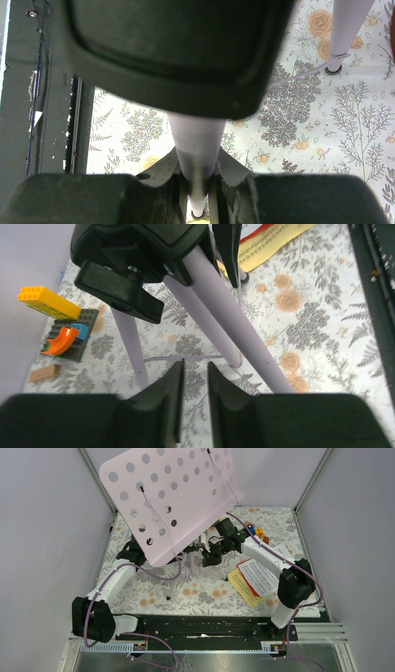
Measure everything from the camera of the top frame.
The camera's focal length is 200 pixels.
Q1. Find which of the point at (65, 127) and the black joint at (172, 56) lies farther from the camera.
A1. the point at (65, 127)

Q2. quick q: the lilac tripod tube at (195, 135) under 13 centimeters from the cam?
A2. yes

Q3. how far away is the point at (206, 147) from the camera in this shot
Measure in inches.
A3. 2.5 inches

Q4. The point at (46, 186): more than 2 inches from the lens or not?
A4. no

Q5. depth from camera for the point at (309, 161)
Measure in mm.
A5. 287 millimeters

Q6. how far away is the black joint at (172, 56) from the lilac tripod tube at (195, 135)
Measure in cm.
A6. 2.9 centimeters

